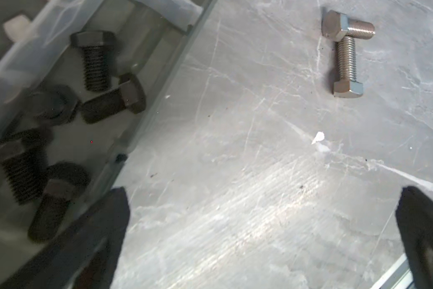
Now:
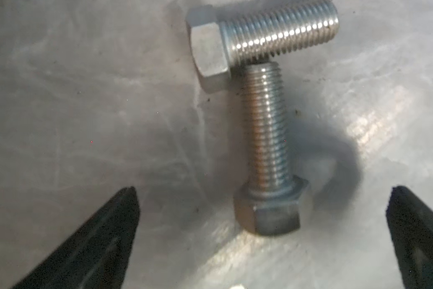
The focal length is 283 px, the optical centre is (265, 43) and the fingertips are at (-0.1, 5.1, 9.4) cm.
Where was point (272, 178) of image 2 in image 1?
[352, 77]
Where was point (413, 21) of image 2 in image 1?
[392, 45]
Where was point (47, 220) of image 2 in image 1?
[255, 76]
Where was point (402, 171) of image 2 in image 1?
[384, 102]
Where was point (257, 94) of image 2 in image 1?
[348, 49]
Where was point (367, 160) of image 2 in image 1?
[372, 93]
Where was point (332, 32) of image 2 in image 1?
[371, 36]
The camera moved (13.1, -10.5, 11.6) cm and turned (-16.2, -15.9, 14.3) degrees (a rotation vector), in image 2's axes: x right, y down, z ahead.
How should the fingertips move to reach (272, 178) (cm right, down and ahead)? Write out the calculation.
In image 1: (352, 77)
Lens distortion: small
Corrected for the turn = (352, 77) rotated by (16.2, 15.9, -14.3) degrees = (447, -42)
Disparity in y = -42 − 178 = -220 px
Pixels from centre = -42 − 43 = -85 px
Depth = (focal length × move down − pixels from centre × move ahead) / disparity = (283 × (-10.5) − (-85) × 11.6) / (-220) = (-2971.5 − (-986)) / (-220) = -1985.5 / (-220) = 9.0 cm
Right of the camera ≈ 0.3 cm
Down from the camera ≈ 4.0 cm
From the fingertips = (right, down, depth) − fingertips = (0.3, 4.0, 9.0) − (-0.1, 5.1, 9.4) = (0.4, -1.1, -0.4) cm
Would closing now pinch that exact spot? maybe
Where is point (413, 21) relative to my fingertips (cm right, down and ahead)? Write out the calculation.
In image 1: (392, 45)
Lens distortion: small
Corrected for the turn = (392, 45) rotated by (16.2, 15.9, -14.3) degrees = (499, -97)
Disparity in y = -97 − 21 = -118 px
Pixels from centre = -97 − 43 = -140 px
Depth = (focal length × move down − pixels from centre × move ahead) / disparity = (283 × (-10.5) − (-140) × 11.6) / (-118) = (-2971.5 − (-1624)) / (-118) = -1347.5 / (-118) = 11.4 cm
Right of the camera = (x − centre x) × depth / focal length = (413 − 265) × 11.4 / 283 = 6.0 cm
Down from the camera = (y − centre y) × depth / focal length = (21 − 43) × 11.4 / 283 = -0.9 cm
From the fingertips = (right, down, depth) − fingertips = (6.0, -0.9, 11.4) − (-0.1, 5.1, 9.4) = (6.1, -6.0, 2.0) cm
Would closing now pinch that exact spot? no
